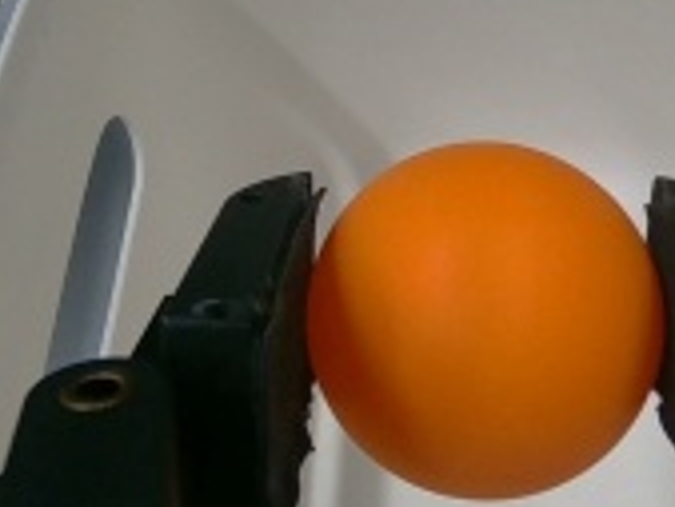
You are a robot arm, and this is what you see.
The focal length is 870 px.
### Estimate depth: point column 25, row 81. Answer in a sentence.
The depth of point column 25, row 81 is 6.7 in.

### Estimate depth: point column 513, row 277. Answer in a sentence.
The depth of point column 513, row 277 is 3.3 in.

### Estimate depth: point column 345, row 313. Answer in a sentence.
The depth of point column 345, row 313 is 3.5 in.

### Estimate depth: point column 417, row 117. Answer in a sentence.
The depth of point column 417, row 117 is 11.0 in.

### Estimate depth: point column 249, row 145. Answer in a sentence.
The depth of point column 249, row 145 is 10.3 in.

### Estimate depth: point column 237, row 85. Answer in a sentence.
The depth of point column 237, row 85 is 9.7 in.

